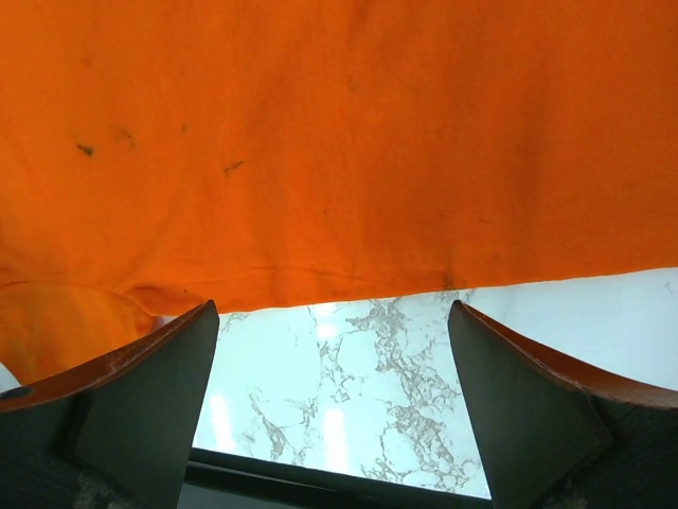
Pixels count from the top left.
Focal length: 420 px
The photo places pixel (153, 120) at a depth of 240 millimetres.
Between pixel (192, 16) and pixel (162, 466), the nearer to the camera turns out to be pixel (162, 466).
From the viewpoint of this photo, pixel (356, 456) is 267 millimetres away.
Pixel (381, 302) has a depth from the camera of 232 millimetres.
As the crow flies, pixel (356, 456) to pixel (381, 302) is 110 millimetres.
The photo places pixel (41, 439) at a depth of 62 millimetres.
